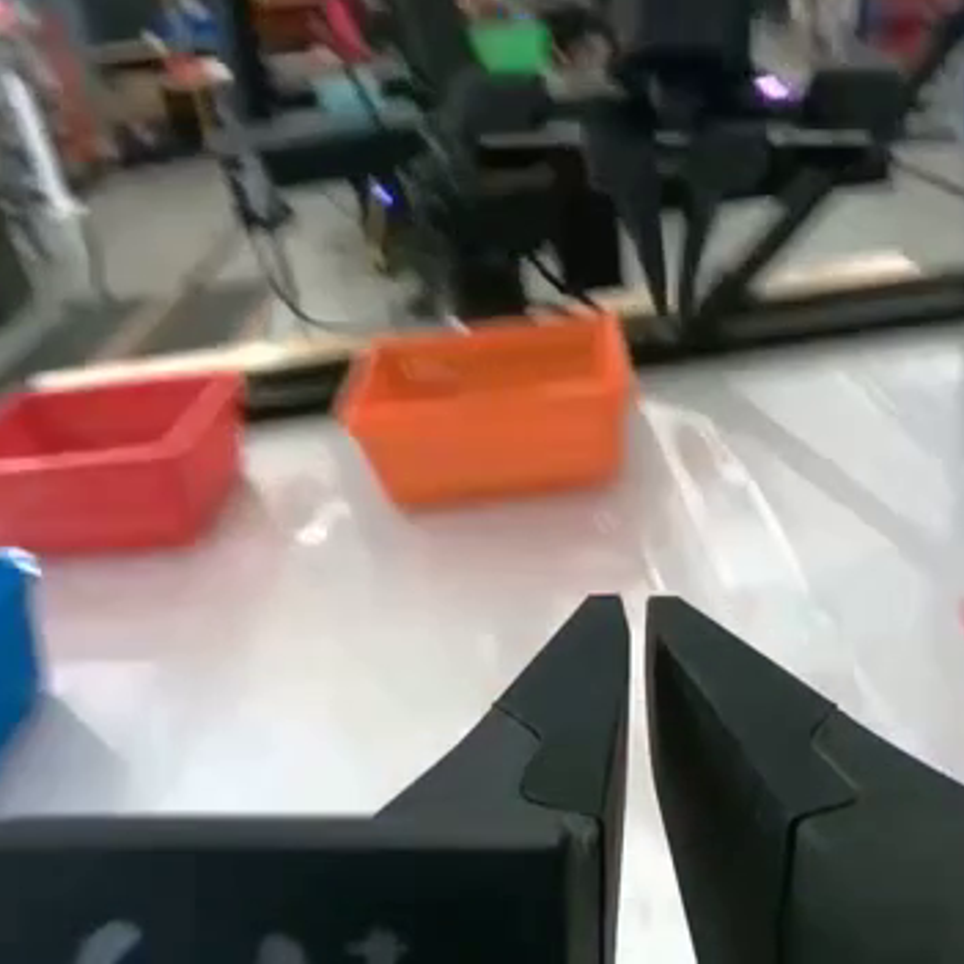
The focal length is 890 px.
The orange basket at pixel [482, 413] has a width of 146 millimeters.
The camera sees the orange basket at pixel [482, 413] at a depth of 456 millimeters.
A straight line from the red basket at pixel [92, 468] to the orange basket at pixel [482, 413] would be 202 millimeters long.
